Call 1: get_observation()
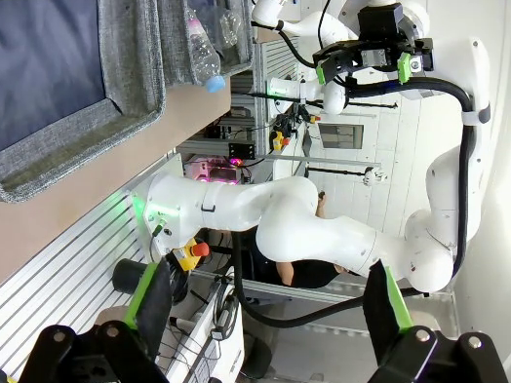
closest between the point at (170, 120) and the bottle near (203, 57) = bottle near (203, 57)
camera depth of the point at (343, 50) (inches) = 15.6
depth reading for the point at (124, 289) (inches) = 29.6
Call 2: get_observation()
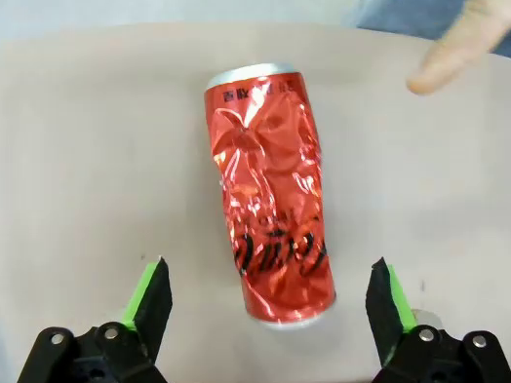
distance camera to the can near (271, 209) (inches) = 6.6
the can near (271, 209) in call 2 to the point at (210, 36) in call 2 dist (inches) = 4.5
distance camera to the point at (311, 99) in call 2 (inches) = 8.2
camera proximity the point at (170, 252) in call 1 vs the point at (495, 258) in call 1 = point at (170, 252) in call 1
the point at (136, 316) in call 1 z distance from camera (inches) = 4.1
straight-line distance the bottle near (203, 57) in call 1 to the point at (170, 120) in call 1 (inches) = 6.0
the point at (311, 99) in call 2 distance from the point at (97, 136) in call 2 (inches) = 5.3
